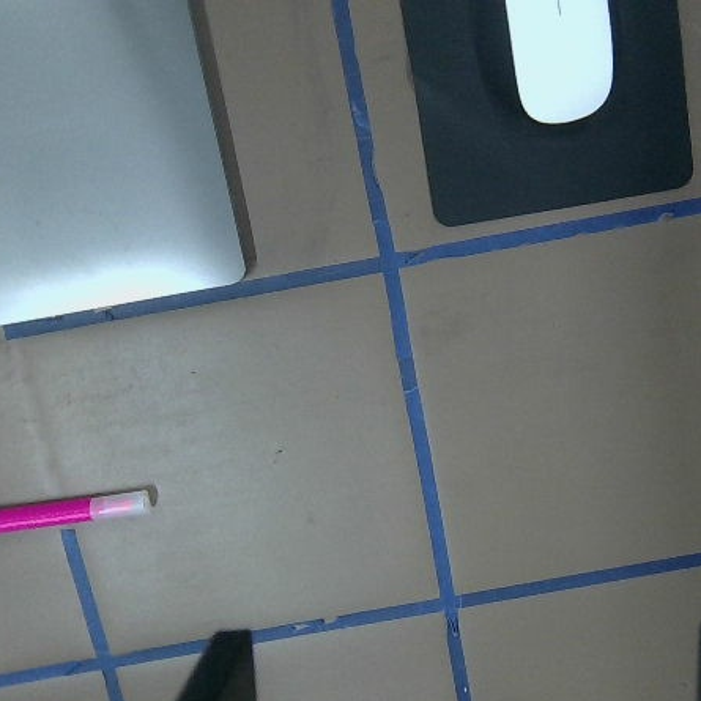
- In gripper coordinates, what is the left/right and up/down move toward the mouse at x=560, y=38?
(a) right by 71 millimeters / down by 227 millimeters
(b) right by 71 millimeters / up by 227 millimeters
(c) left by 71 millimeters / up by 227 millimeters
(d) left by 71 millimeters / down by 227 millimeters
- b
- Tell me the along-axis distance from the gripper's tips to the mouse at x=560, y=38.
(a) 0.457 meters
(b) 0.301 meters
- b
